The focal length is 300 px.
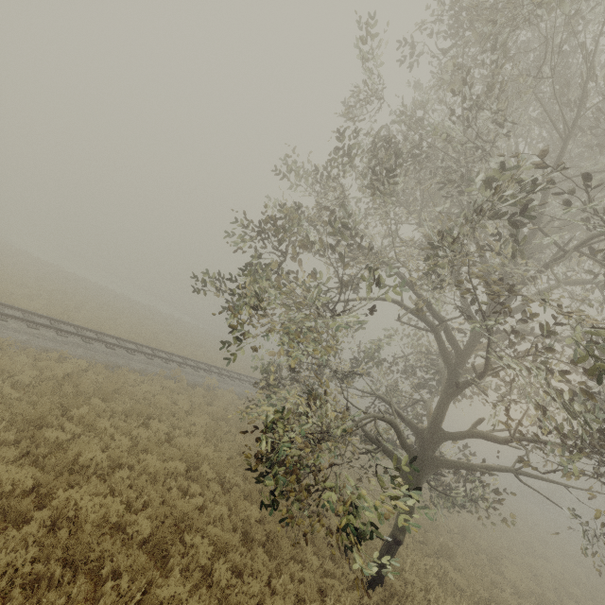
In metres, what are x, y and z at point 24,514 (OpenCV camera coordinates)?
(-4.96, 3.78, 5.39)

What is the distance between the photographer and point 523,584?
12.1 meters

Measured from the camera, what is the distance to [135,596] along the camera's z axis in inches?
201

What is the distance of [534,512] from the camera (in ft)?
104

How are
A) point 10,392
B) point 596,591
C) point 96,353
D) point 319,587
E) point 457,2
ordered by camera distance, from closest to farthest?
point 457,2 → point 319,587 → point 10,392 → point 96,353 → point 596,591

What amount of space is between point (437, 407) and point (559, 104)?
804cm

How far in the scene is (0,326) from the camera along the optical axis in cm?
1167

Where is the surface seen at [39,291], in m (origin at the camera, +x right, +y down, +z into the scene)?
(-17.39, -0.72, 19.98)

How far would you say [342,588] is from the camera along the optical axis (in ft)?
24.0

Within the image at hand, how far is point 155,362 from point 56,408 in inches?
335

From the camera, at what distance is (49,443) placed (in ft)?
24.3

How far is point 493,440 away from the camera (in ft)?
26.7

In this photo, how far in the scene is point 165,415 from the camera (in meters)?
11.6

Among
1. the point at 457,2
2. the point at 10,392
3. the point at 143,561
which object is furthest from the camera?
the point at 10,392

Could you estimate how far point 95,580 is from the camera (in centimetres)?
517

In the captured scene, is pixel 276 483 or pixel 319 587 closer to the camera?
pixel 276 483

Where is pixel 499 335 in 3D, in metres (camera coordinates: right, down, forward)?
(6.28, 1.04, 9.64)

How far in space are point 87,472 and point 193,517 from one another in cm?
271

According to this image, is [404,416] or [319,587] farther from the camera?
[404,416]

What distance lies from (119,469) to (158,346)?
49.4ft

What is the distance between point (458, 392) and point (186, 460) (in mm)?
8694

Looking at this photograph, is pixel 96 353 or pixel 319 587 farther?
pixel 96 353
